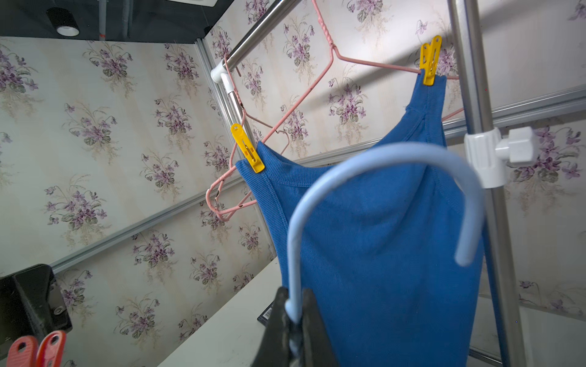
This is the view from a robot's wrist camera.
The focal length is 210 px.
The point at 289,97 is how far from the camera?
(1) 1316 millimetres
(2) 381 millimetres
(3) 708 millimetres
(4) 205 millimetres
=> 3
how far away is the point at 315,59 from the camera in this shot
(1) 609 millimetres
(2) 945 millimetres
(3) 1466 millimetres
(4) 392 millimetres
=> 1
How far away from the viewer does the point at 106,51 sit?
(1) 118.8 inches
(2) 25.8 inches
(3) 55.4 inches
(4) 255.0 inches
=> 2
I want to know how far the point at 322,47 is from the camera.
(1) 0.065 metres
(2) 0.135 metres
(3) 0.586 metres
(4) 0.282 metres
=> 3
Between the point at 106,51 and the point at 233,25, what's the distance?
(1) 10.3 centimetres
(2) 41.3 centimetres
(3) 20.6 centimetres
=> 2
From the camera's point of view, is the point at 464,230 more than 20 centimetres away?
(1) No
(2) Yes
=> 1
